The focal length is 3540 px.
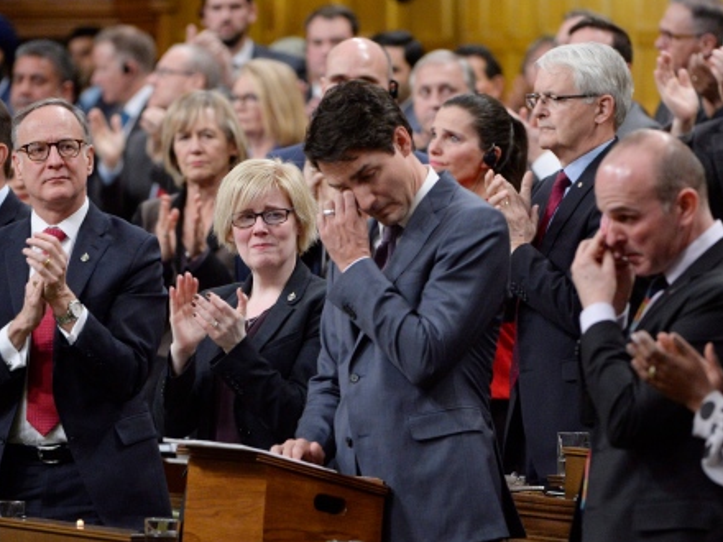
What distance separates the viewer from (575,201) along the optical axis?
31.3 feet

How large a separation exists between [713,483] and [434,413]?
3.80 feet

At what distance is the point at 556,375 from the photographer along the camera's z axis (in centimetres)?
938

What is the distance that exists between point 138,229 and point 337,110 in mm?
1864

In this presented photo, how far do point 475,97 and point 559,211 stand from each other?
1289 millimetres

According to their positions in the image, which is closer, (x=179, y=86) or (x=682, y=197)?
(x=682, y=197)

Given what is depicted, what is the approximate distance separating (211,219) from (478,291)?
16.5 ft

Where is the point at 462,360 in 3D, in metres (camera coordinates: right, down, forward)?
(0.22, 0.19, 7.60)

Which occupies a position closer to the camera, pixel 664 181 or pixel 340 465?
pixel 664 181

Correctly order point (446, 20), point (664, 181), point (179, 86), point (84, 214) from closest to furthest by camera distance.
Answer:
1. point (664, 181)
2. point (84, 214)
3. point (179, 86)
4. point (446, 20)

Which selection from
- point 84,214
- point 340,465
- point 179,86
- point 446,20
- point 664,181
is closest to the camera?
point 664,181

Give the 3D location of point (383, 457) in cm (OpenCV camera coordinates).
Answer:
(5, 40, 755)

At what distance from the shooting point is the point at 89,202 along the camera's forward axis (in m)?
9.48

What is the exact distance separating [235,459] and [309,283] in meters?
2.64

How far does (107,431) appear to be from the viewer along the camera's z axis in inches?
353

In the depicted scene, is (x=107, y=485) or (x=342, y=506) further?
(x=107, y=485)

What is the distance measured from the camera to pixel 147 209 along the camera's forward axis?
42.9 feet

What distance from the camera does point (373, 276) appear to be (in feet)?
24.6

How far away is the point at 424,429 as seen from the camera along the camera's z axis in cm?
746

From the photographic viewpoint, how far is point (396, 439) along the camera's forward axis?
7.50 m

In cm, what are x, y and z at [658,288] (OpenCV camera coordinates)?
(58, 3, 691)

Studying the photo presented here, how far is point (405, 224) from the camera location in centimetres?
776

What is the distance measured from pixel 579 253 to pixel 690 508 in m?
0.69
